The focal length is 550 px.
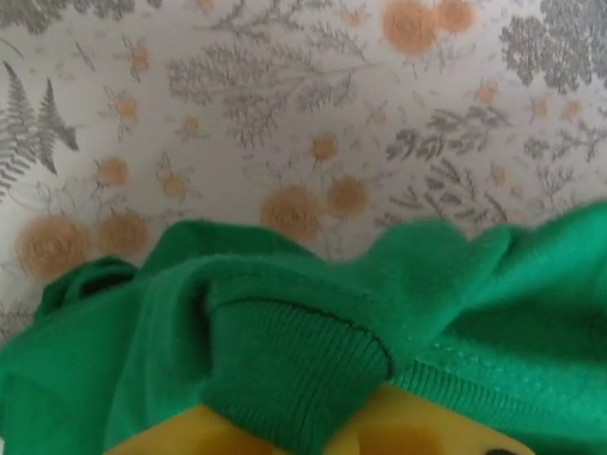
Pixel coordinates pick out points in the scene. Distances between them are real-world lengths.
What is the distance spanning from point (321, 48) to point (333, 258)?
0.149 meters

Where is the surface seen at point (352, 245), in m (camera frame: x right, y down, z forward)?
(0.033, 0.012, 0.371)

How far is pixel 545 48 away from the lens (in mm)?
429

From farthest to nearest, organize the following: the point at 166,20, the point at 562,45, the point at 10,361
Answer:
the point at 562,45, the point at 166,20, the point at 10,361

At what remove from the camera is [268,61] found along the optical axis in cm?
37.5

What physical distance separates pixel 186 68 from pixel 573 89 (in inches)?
11.92

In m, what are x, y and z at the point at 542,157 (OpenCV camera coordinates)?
(0.183, -0.054, 0.415)

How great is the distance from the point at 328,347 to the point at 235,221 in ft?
0.921

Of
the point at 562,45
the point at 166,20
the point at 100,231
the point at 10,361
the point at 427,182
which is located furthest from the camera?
the point at 562,45

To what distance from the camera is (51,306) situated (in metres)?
0.306

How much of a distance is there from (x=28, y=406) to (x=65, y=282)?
73 mm

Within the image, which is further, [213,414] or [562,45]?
[562,45]

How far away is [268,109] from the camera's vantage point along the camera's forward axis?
1.215ft

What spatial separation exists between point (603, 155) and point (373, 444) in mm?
429

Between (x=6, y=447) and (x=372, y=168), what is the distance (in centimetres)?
26.8

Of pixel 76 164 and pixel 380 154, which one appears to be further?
pixel 380 154

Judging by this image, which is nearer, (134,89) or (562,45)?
(134,89)

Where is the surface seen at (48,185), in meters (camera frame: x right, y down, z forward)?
(-0.156, -0.026, 0.332)

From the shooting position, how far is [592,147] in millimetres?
426

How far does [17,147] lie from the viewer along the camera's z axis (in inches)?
13.02

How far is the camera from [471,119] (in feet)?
1.329

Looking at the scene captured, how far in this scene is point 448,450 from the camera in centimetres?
6.6

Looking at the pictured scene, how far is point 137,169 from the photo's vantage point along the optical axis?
346 millimetres
